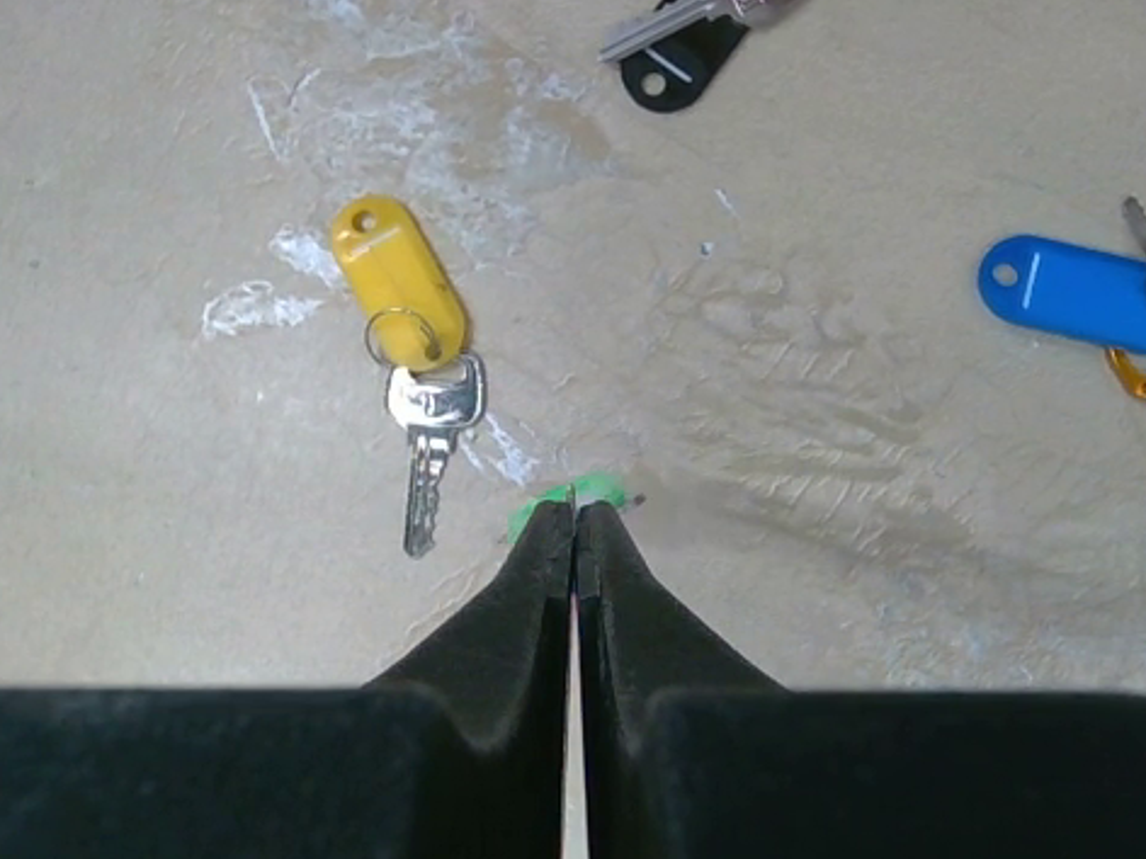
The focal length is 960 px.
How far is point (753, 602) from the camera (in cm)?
23.2
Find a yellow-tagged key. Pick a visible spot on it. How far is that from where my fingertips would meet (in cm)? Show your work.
Where the fingertips would meet: at (574, 521), depth ≈ 15.0 cm
Yellow-tagged key: at (416, 321), depth ≈ 23.9 cm
Forward = object depth - fingertip depth = 23.9 - 15.0 = 8.9 cm
Right of the fingertips ≈ -4.0 cm
Down from the fingertips ≈ -4.1 cm
Total distance = sqrt(forward^2 + right^2 + down^2) = sqrt(8.9^2 + (-4.0)^2 + (-4.1)^2) = 10.6 cm
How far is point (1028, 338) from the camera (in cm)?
22.6
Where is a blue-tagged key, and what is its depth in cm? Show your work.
Position in the image: (1042, 285)
Edges: (1079, 338), (1099, 250)
Size in pixels = sqrt((1099 - 1079)^2 + (338 - 250)^2) = 90 px
Physical size ≈ 2.1 cm
Depth = focal length * physical size / size in pixels = 960 * 2.1 / 90 = 22.4 cm
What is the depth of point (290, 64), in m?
0.251
